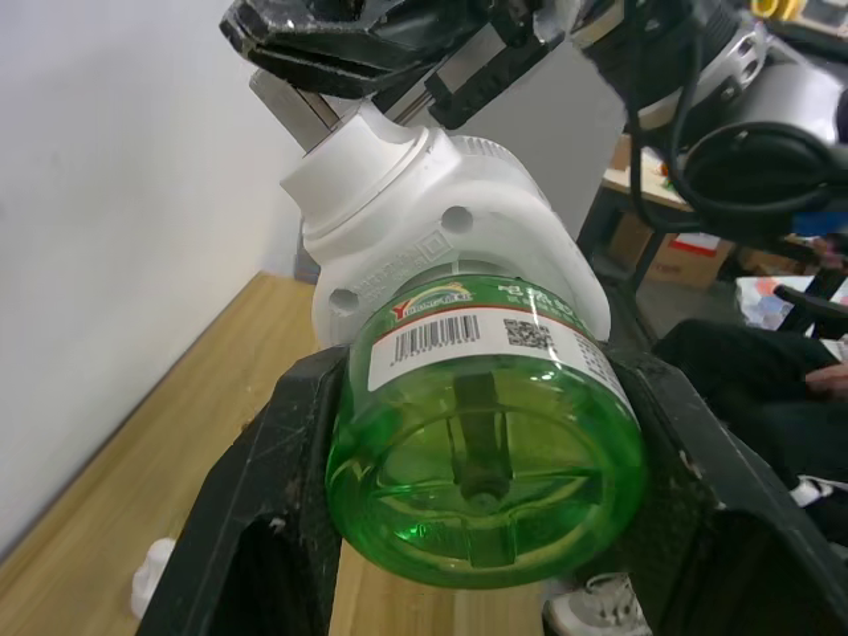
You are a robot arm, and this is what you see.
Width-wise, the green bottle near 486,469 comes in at 4.0 centimeters.
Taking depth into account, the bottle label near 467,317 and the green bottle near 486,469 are 2.0 centimeters apart.
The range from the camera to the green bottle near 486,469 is 6.9 centimeters.
